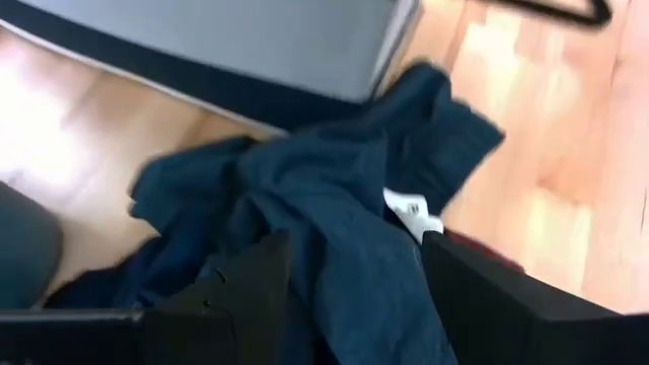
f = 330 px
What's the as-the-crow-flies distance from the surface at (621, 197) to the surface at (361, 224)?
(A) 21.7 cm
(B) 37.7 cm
A
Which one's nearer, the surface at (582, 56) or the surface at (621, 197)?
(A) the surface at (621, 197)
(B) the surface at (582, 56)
A
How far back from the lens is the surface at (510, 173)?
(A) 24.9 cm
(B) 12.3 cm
A
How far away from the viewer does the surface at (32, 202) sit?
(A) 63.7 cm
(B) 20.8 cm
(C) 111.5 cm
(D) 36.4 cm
B
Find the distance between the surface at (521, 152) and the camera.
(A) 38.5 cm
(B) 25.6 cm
B
